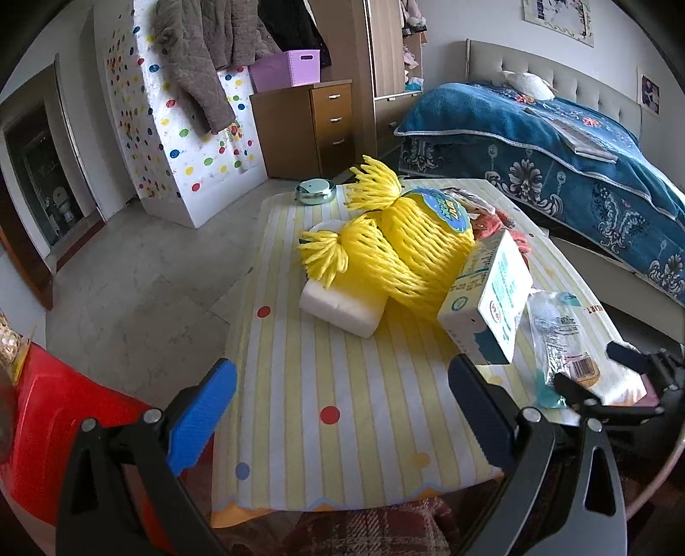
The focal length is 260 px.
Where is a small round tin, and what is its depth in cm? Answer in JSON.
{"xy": [315, 190], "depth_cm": 40.4}
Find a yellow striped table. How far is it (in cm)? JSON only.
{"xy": [343, 385], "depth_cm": 20.4}
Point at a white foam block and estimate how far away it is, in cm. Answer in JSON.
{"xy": [343, 306], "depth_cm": 21.6}
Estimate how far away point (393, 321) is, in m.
0.244
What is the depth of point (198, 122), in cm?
99.6
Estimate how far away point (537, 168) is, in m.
0.446
